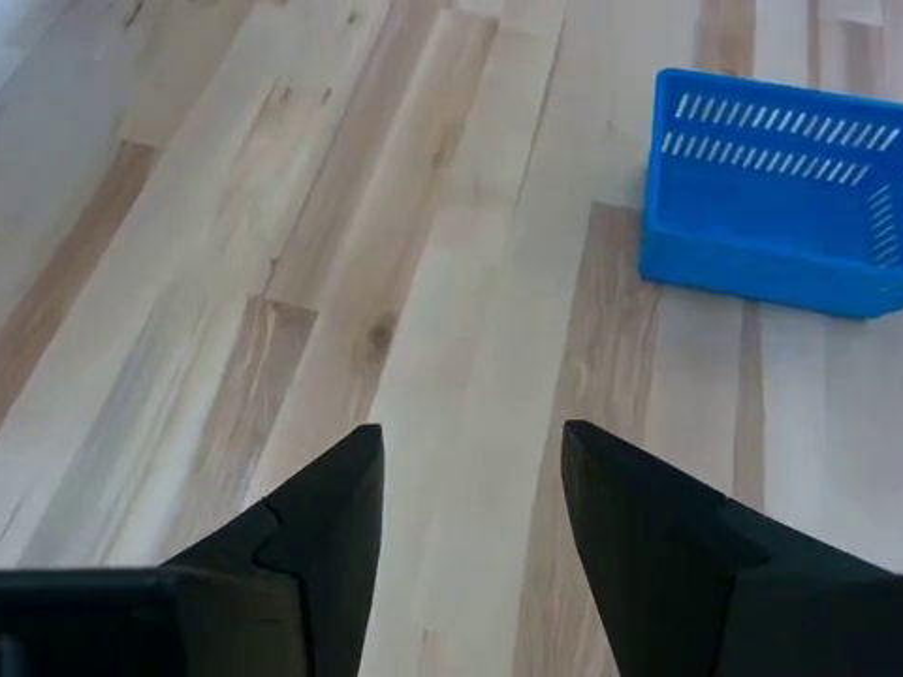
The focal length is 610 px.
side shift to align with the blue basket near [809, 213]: 22 cm right
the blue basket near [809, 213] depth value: 36 cm
